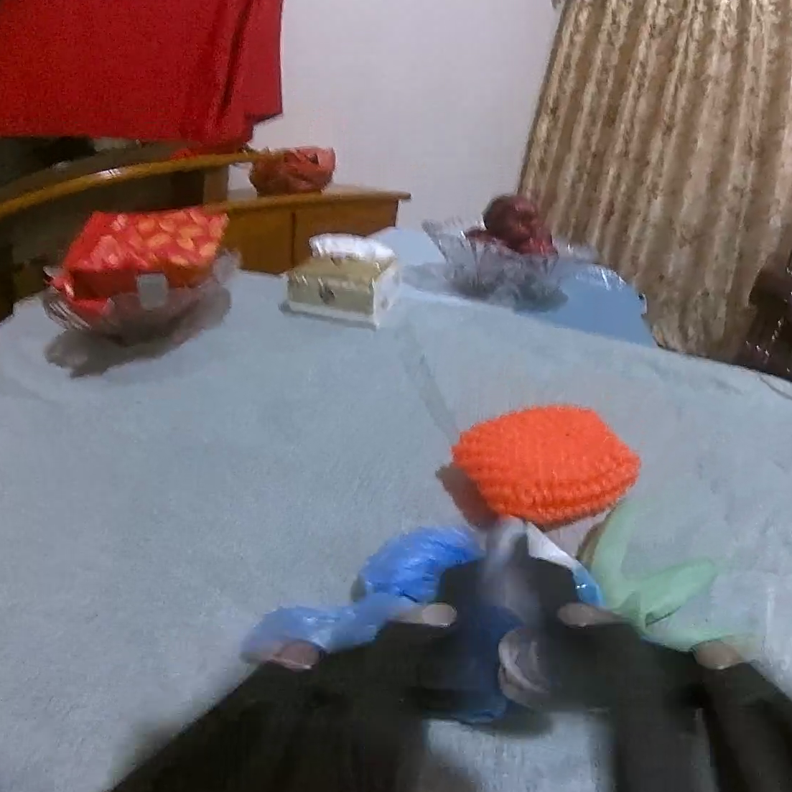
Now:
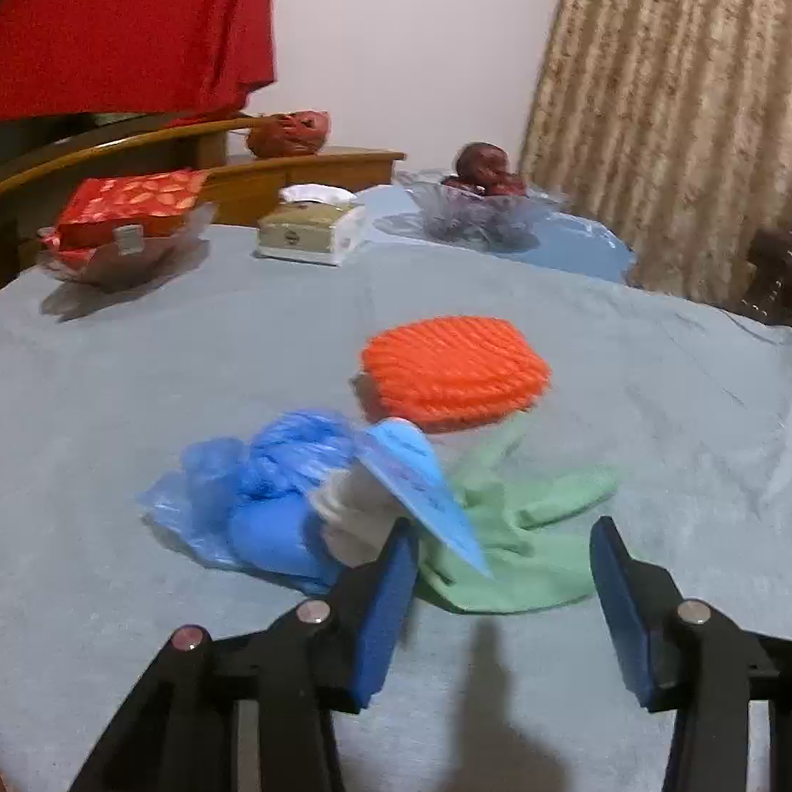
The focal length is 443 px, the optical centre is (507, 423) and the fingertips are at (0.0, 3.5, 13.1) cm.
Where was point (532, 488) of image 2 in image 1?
[656, 588]
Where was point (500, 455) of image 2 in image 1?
[623, 557]
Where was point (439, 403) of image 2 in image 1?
[548, 505]
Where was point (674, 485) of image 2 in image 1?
[753, 564]
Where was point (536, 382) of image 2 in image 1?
[631, 475]
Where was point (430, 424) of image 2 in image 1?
[539, 525]
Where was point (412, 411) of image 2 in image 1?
[526, 515]
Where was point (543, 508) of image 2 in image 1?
[666, 606]
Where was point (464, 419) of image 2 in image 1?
[568, 517]
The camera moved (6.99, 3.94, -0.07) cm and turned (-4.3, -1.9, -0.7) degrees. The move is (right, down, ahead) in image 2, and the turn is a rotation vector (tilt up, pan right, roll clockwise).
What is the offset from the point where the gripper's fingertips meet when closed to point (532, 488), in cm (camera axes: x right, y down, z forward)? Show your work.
Same point in image 1: (656, 588)
Lens distortion: too large to triangulate
Depth ≈ 22.3 cm
Right of the camera = (x - centre x) · depth / focal length = (532 - 507) · 22.3 / 443 = 1.3 cm
Down from the camera = (y - centre y) · depth / focal length = (488 - 423) · 22.3 / 443 = 3.3 cm
Offset = (right, down, depth) - fingertips = (1.3, 3.3, 22.3) - (0.0, 3.5, 13.1) = (1.3, -0.2, 9.2) cm
Is that point where the fingertips would close? no
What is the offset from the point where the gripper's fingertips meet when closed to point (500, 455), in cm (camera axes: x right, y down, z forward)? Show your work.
Same point in image 1: (623, 557)
Lens distortion: small
With the camera's turn undone = (623, 557) rotated by (4.3, 1.9, 0.7) degrees = (635, 524)
Disparity in x = 635 - 500 = 135 px
Pixels from centre = 635 - 507 = 128 px
Depth = (focal length · move right - pixels from centre · move ahead) / disparity = (443 · 6.99 - 128 · (-0.07)) / 135 = (3096.57 - (-8.96)) / 135 = 3105.53 / 135 = 23.0 cm
Right of the camera = (x - centre x) · depth / focal length = (500 - 507) · 23.0 / 443 = -0.4 cm
Down from the camera = (y - centre y) · depth / focal length = (455 - 423) · 23.0 / 443 = 1.7 cm
Offset = (right, down, depth) - fingertips = (-0.4, 1.7, 23.0) - (0.0, 3.5, 13.1) = (-0.4, -1.8, 9.9) cm
Is that point where the fingertips would close? no
